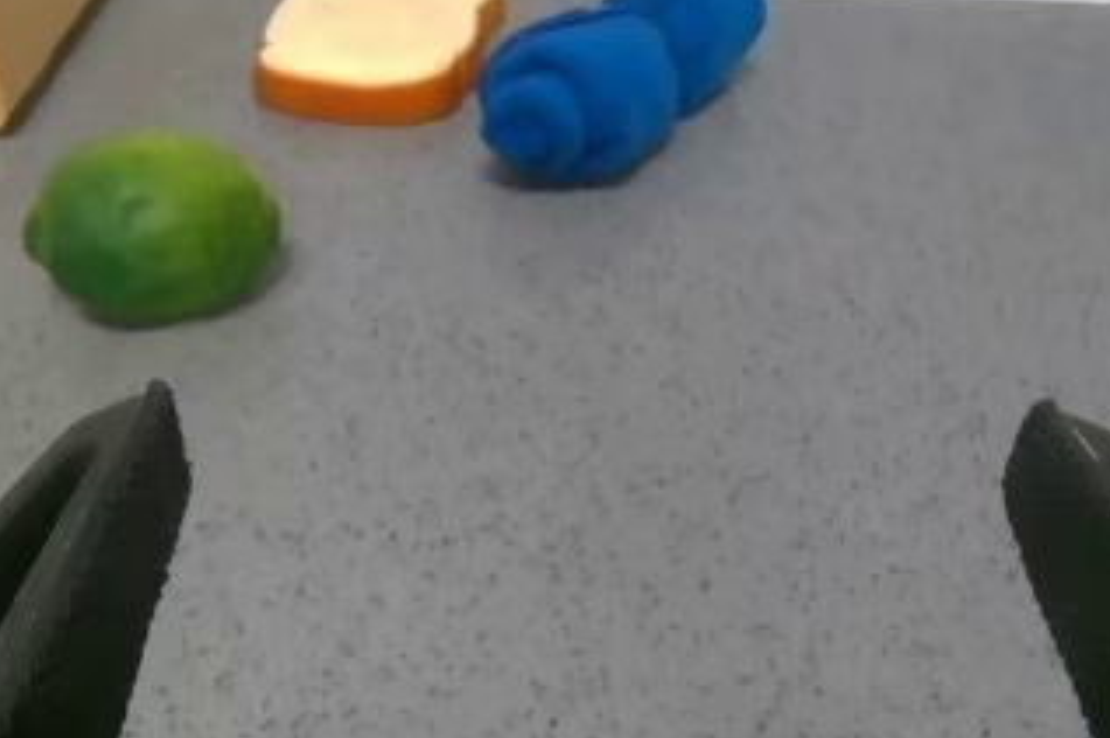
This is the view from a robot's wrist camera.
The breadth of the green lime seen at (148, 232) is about 8 centimeters.
